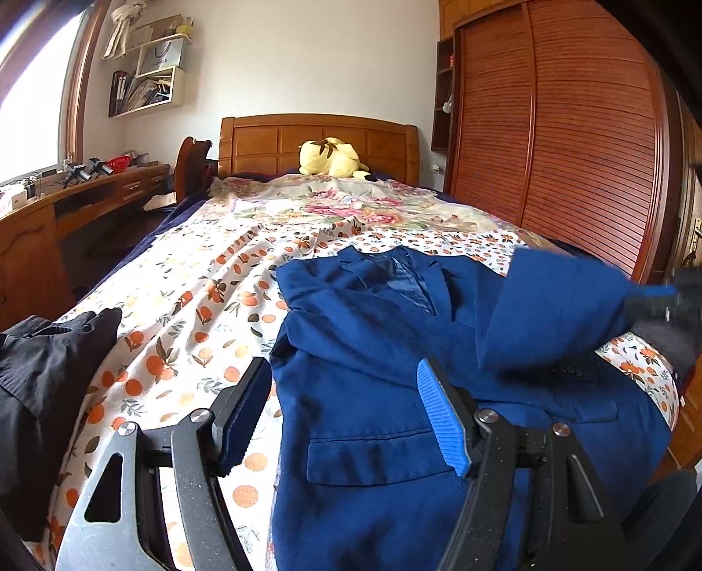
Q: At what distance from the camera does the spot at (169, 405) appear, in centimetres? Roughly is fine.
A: 20 cm
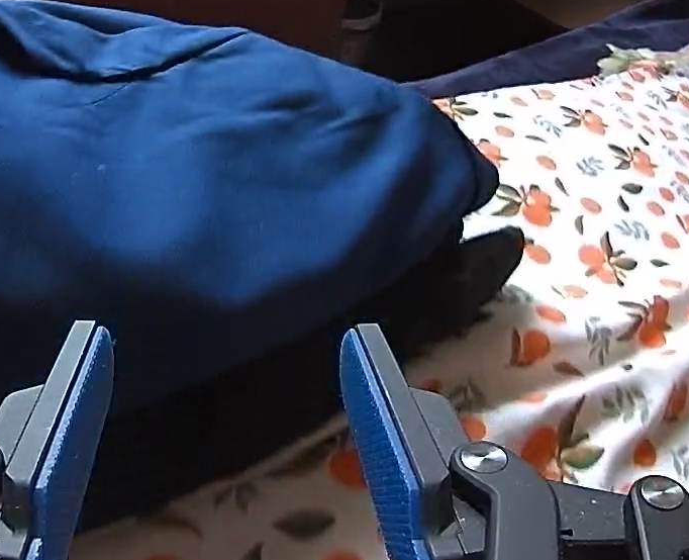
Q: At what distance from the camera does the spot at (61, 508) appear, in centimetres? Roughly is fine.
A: 8 cm
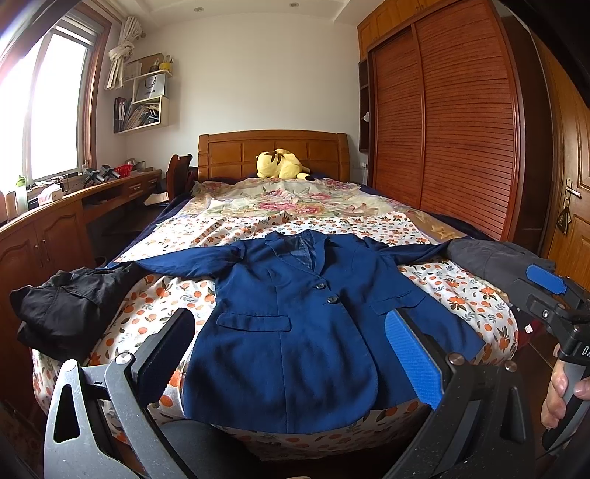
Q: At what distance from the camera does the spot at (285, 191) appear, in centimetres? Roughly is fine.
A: 156 cm
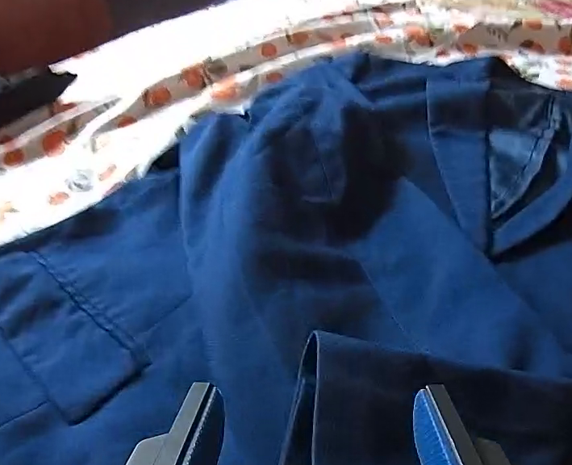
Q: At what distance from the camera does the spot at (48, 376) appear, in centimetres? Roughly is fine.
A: 20 cm
